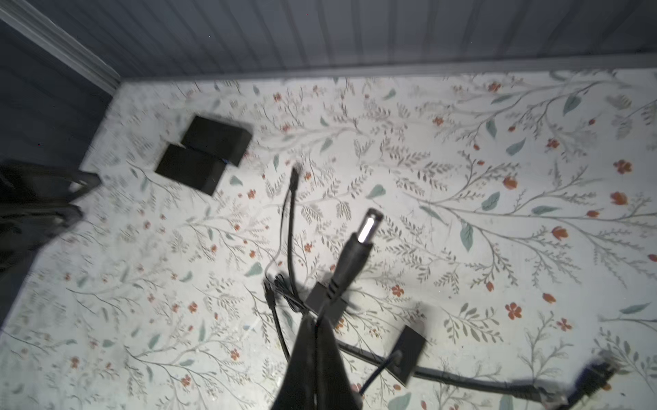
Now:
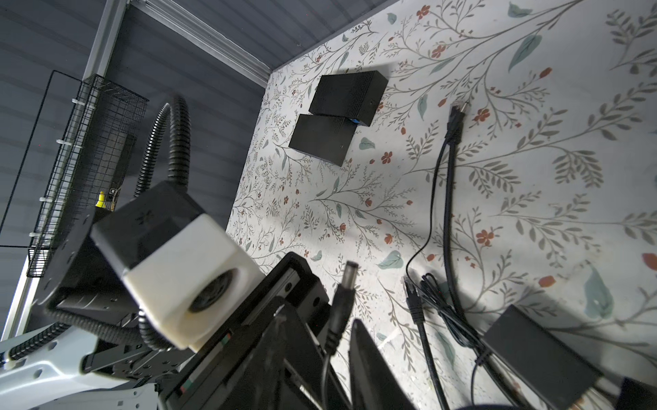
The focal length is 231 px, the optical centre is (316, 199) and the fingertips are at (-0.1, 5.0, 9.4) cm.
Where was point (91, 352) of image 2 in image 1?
out of view
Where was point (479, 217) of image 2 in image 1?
[305, 235]
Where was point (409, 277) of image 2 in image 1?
[267, 278]
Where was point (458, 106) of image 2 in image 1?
[296, 168]
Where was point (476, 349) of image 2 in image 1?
[302, 310]
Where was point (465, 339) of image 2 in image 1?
[297, 308]
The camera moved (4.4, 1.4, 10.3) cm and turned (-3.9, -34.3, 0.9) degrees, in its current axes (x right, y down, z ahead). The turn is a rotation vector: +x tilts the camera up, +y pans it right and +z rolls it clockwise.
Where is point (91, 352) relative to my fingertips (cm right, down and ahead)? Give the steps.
Same point in image 1: out of view, so can't triangulate
Depth ≈ 18.9 cm
Right of the camera ≈ -18.5 cm
Down from the camera ≈ 11.8 cm
Offset = (right, down, depth) − fingertips = (-18.5, 11.8, 18.9) − (-0.1, 5.0, 9.4) = (-18.4, 6.8, 9.5) cm
Between the fingers? no
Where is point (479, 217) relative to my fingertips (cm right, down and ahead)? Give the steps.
Same point in image 1: (305, 235)
Lens distortion: small
Without the rotation = (305, 235) rotated by (3.9, 34.3, -0.9) degrees = (458, 222)
Parallax in x = 458 − 479 = -21 px
Pixels from centre = 458 − 316 = 142 px
Depth = (focal length × move right − pixels from centre × move ahead) / parallax = (231 × 4.4 − 142 × 10.3) / (-21) = (1016.4 − 1462.6) / (-21) = -446.2 / (-21) = 21.2 cm
Right of the camera = (x − centre x) × depth / focal length = (479 − 316) × 21.2 / 231 = 15.0 cm
Down from the camera = (y − centre y) × depth / focal length = (217 − 199) × 21.2 / 231 = 1.7 cm
Offset = (right, down, depth) − fingertips = (15.0, 1.7, 21.2) − (-0.1, 5.0, 9.4) = (15.1, -3.3, 11.8) cm
Between the fingers? no
